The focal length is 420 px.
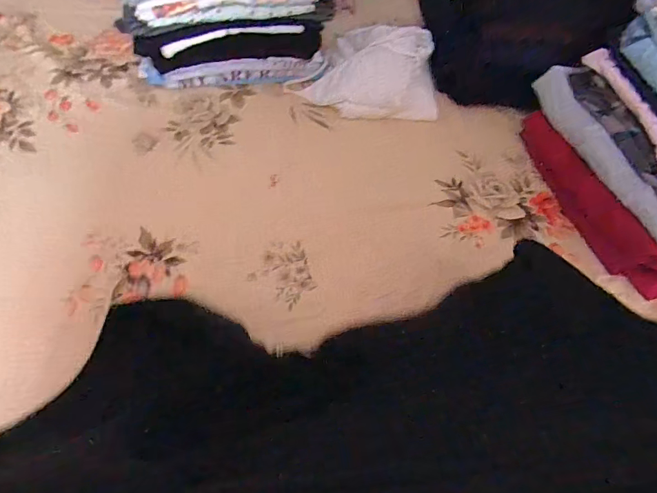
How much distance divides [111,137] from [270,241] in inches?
13.02

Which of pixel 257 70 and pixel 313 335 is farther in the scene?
pixel 257 70

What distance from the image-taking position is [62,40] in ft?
2.646

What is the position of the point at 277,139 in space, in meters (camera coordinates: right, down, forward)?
(-0.086, -0.180, 0.698)

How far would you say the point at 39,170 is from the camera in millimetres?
620

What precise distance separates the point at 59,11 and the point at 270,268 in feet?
2.532

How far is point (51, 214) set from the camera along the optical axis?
56.7 centimetres

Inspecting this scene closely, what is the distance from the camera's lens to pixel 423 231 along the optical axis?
0.614m

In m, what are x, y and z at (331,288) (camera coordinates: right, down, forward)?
(0.004, 0.055, 0.550)

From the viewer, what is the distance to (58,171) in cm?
62.2

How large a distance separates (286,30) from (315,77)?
0.100m

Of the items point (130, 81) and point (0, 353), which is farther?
point (130, 81)

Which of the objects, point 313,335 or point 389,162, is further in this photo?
point 389,162

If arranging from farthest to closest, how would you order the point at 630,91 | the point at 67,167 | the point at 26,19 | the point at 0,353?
the point at 26,19 → the point at 67,167 → the point at 630,91 → the point at 0,353

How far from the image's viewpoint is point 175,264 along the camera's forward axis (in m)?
0.546

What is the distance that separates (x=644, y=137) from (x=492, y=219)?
0.211 m

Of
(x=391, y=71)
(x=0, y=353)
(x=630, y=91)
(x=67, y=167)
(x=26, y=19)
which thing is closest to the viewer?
(x=0, y=353)

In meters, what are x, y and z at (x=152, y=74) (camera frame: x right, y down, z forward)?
(-0.312, -0.305, 0.736)

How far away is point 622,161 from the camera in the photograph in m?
0.563

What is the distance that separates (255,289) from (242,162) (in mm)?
228

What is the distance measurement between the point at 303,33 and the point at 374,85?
14.9 centimetres

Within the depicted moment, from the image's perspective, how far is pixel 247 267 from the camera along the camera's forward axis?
21.70 inches

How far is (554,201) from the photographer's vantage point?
2.184ft
